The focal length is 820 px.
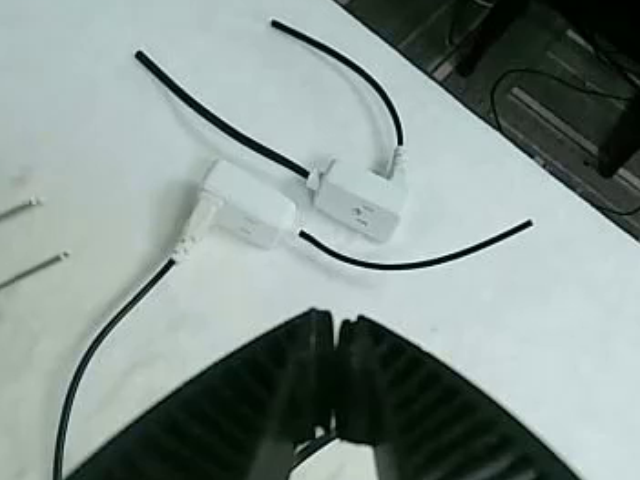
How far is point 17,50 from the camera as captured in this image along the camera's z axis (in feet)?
1.525

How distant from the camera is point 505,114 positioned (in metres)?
1.599

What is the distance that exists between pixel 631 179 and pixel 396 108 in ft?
4.007

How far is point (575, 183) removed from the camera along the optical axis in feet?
5.081

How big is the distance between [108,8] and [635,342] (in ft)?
1.201

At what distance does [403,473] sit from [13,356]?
31.9cm

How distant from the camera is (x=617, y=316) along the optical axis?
18.70 inches

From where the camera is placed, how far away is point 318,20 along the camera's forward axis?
533mm

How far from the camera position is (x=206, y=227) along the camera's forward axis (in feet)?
1.373

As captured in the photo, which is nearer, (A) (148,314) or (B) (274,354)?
(B) (274,354)

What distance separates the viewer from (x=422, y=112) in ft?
1.688

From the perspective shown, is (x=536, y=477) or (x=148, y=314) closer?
(x=536, y=477)

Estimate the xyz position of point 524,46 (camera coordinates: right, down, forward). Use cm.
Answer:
(43.1, -40.9, 170.9)

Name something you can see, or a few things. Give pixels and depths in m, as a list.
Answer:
- outlet socket (358,199): 0.441 m

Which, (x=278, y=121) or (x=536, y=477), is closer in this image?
(x=536, y=477)

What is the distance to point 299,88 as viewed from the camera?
500mm

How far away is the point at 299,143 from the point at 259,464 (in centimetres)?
38.4

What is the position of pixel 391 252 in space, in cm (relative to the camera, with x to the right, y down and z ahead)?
(4.0, 0.7, 45.9)
